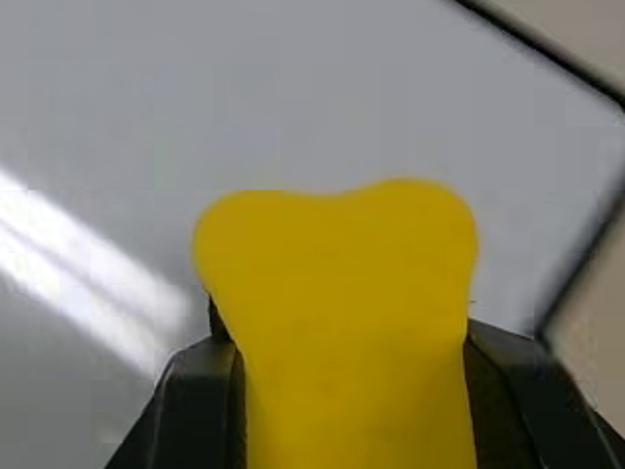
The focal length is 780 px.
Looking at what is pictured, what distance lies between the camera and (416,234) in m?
0.103

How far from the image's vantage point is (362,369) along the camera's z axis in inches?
3.65

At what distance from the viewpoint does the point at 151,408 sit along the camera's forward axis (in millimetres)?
78

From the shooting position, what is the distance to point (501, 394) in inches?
3.11

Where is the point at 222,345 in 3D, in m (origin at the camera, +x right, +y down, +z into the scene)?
(-0.011, 0.013, 0.094)

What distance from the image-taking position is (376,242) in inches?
4.02

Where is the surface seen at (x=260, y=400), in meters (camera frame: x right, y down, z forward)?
(-0.006, 0.019, 0.090)

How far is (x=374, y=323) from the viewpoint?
0.316 feet

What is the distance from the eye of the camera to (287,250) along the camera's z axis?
101 millimetres

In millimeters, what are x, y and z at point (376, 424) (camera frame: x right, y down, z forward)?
(7, 22, 89)

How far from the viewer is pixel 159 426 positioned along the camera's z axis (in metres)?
0.072

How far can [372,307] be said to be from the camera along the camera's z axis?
97 millimetres
